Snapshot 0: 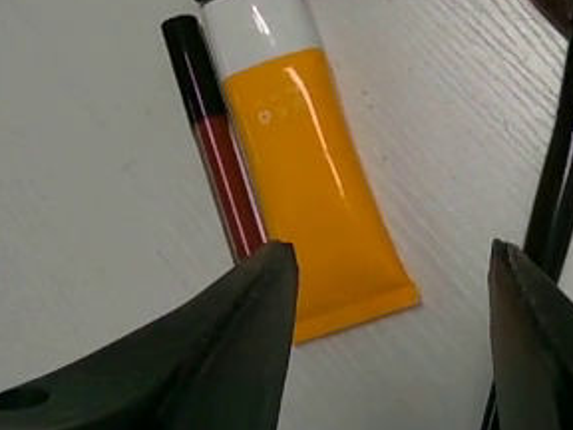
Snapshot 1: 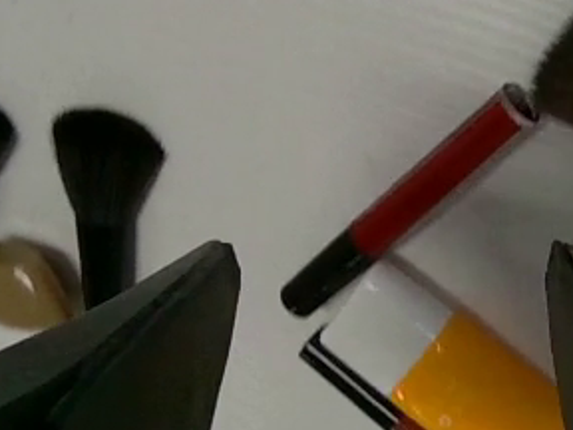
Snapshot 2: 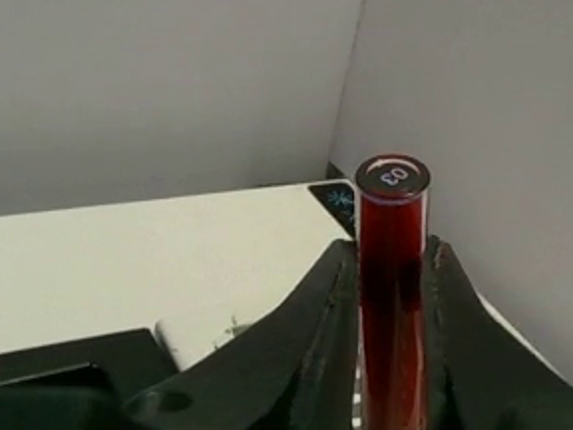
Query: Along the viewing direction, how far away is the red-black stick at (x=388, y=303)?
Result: ~14.8 cm
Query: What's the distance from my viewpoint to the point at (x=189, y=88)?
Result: ~54.7 cm
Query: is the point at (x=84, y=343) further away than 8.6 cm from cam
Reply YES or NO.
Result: YES
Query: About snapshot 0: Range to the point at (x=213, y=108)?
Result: ~27.1 cm
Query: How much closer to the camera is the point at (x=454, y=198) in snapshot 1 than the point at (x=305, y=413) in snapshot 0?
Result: 5.0 cm
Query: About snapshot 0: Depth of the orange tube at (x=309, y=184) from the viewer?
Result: ~25.3 cm
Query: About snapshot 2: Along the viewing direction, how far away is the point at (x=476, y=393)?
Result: ~7.8 cm
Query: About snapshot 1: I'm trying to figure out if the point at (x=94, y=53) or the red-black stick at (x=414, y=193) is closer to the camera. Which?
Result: The red-black stick at (x=414, y=193)
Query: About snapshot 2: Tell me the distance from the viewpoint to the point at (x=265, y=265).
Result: ~48.0 cm
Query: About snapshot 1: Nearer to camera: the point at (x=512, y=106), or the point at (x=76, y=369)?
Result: The point at (x=76, y=369)
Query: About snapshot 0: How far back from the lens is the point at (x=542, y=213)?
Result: ~23.5 cm
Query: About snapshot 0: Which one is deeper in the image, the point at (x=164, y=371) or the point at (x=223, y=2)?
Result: The point at (x=223, y=2)
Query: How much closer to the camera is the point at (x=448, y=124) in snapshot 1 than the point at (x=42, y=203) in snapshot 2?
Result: 33.0 cm
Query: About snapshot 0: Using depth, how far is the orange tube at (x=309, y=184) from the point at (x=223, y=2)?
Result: ~6.8 cm
